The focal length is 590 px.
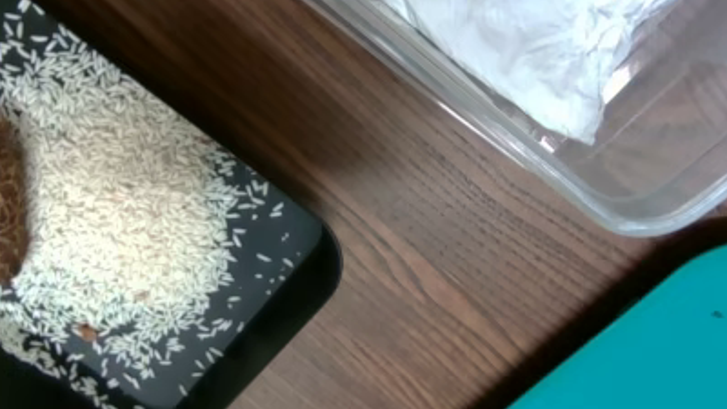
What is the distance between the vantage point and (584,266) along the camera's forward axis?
11.09 inches

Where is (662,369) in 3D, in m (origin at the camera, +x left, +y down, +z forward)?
(-0.142, 0.080, 0.295)

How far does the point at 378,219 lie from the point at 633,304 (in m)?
0.12

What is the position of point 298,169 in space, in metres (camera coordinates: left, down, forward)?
(0.029, -0.015, 0.265)

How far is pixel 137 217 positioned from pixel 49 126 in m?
0.06

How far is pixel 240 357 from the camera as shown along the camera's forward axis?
286 millimetres

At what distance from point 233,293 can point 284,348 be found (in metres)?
0.04

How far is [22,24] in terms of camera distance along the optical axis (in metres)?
0.24

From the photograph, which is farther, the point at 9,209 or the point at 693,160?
the point at 9,209

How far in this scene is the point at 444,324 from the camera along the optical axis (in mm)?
290

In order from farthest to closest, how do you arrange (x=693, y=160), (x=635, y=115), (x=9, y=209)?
(x=9, y=209) > (x=635, y=115) > (x=693, y=160)

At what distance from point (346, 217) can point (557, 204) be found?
0.306 ft

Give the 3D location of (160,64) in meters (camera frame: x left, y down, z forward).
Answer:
(0.087, -0.060, 0.249)

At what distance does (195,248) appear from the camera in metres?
0.27

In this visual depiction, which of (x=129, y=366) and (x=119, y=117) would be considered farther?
(x=129, y=366)

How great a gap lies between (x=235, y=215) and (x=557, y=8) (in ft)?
0.51

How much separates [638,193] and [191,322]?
0.674ft

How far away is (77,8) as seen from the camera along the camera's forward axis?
24.1 cm

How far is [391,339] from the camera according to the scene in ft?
0.96

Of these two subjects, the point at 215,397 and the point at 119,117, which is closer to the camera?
the point at 119,117

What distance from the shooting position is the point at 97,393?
0.977 feet

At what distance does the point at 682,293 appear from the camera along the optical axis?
28.2 centimetres

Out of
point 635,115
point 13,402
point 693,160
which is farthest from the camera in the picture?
point 13,402
